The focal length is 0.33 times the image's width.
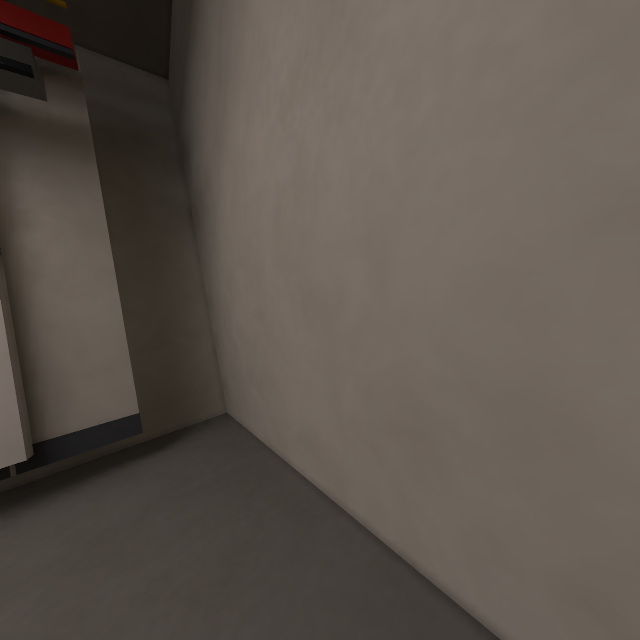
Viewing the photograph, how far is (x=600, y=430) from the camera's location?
421 millimetres

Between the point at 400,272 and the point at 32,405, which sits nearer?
the point at 400,272

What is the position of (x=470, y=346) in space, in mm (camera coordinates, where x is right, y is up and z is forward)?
(365, -64, 575)

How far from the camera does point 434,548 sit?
0.74 m

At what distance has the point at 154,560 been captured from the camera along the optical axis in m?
1.04

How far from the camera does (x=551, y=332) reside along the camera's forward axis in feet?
1.49

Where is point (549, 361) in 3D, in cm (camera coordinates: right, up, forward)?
(44.9, -8.1, 46.3)

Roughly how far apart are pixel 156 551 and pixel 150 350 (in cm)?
202.0

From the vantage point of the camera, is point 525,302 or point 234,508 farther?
point 234,508

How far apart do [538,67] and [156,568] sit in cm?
192.9

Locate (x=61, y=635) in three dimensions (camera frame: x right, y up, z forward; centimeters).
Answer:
(-88.4, -107.9, 81.0)

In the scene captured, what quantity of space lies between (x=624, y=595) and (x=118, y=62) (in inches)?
199.83

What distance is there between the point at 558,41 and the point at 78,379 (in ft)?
9.29

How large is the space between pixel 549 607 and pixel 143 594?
1.30m

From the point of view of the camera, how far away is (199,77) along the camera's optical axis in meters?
1.99

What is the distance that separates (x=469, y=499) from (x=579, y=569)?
0.653ft

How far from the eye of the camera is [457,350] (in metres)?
0.60

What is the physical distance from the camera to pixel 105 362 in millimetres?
1925

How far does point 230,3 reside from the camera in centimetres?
134.5

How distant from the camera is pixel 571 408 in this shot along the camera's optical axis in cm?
44.7

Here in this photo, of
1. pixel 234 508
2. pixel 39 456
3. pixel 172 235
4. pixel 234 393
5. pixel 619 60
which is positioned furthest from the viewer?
pixel 172 235

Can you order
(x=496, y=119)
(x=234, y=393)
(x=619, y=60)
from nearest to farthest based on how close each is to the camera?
(x=619, y=60) < (x=496, y=119) < (x=234, y=393)

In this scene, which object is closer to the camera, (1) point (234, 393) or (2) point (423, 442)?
(2) point (423, 442)
